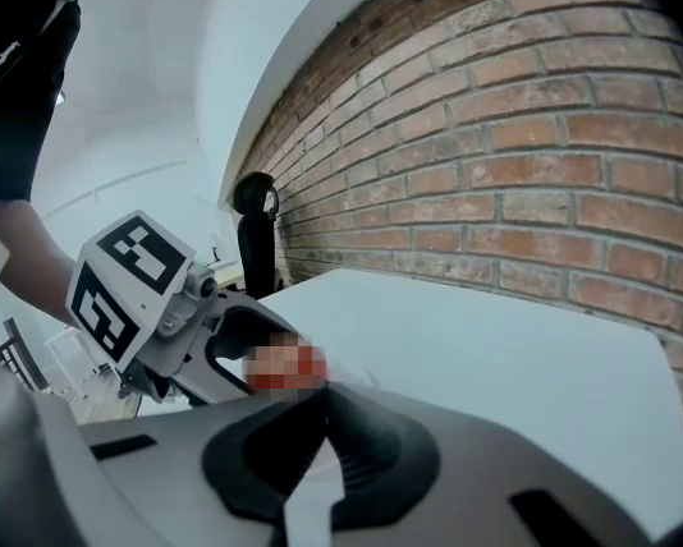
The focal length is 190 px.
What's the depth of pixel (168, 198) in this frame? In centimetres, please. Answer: ~159.2 cm
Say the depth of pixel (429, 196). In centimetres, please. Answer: ~35.6 cm
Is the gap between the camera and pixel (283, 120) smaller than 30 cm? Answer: no
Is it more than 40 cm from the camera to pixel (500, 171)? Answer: no
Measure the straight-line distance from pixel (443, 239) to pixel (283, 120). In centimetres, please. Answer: ~73.4 cm
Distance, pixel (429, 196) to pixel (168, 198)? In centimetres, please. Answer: ~245.2 cm
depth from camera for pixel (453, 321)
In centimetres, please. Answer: ~26.9 cm
